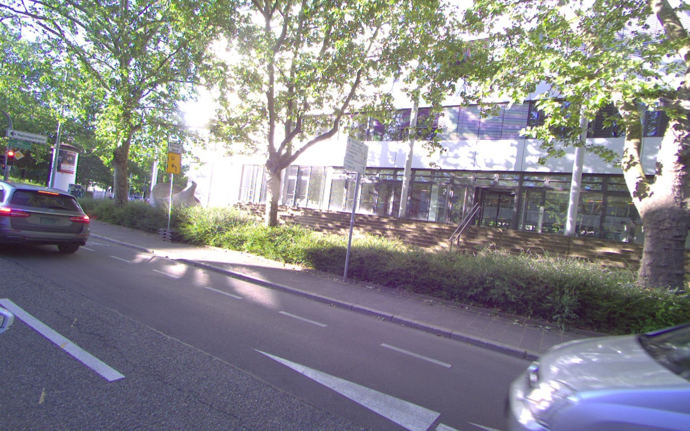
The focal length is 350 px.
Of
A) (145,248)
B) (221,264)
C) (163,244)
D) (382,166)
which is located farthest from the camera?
(382,166)

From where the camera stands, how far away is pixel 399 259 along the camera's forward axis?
9.00 metres

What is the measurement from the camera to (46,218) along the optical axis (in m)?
7.40

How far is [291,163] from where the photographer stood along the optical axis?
1203cm

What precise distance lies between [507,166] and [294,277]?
15183mm

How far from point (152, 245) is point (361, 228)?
9369 mm

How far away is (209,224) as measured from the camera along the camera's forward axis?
1267 cm

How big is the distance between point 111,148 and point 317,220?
37.5ft

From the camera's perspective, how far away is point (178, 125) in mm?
17242

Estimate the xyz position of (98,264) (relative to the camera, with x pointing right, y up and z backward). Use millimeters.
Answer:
(-5462, -841, -7800)

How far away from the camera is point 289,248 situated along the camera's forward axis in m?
10.9

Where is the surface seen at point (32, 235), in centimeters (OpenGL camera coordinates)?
(-634, -20, -717)

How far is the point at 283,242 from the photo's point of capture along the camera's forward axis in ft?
36.3

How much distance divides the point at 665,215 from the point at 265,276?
8423mm

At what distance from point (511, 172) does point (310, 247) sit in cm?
1405

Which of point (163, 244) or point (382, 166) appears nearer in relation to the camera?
point (163, 244)

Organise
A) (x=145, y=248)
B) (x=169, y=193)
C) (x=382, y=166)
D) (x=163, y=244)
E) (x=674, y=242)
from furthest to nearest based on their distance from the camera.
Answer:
(x=382, y=166) → (x=169, y=193) → (x=163, y=244) → (x=145, y=248) → (x=674, y=242)

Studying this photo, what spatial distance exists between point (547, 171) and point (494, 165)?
2635mm

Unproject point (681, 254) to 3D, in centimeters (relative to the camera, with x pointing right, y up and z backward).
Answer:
(618, -53, -653)

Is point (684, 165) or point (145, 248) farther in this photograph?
point (145, 248)

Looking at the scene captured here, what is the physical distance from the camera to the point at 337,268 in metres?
9.64

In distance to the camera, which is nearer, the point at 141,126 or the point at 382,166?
the point at 141,126

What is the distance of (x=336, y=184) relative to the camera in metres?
26.4
